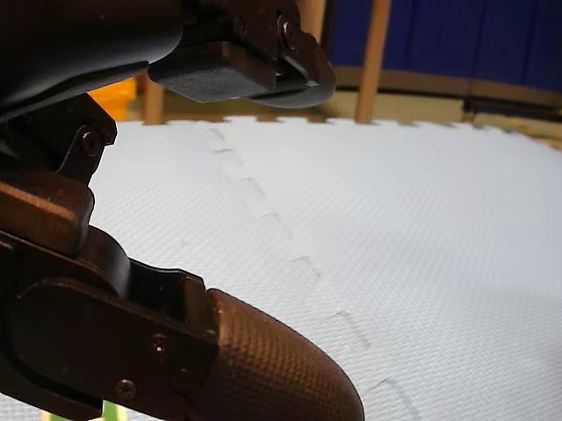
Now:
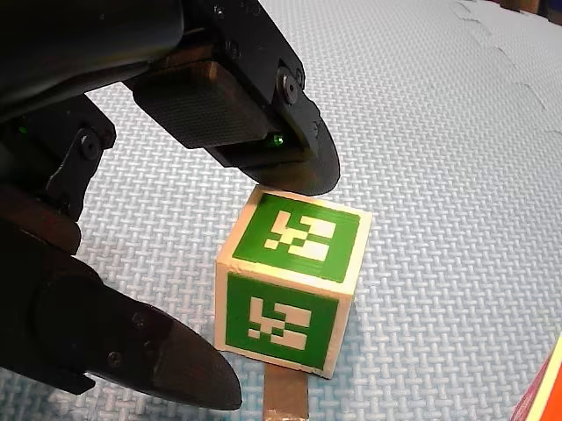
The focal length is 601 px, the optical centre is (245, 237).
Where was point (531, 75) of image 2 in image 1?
[284, 198]
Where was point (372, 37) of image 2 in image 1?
[135, 195]
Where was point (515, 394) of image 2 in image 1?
out of view
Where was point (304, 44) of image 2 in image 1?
hidden
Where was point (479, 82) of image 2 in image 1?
[232, 223]
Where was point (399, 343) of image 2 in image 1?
out of view
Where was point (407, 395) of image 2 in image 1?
out of view
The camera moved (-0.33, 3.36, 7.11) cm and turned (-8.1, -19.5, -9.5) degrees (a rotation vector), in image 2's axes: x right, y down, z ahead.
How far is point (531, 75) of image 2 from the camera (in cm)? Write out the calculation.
Match in image 1: (284, 198)
Lens distortion: too large to triangulate
Estimated depth ~ 32.1 cm
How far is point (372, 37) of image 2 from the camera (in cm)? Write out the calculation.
Match in image 1: (135, 195)
Lens distortion: too large to triangulate
Estimated depth ~ 33.8 cm
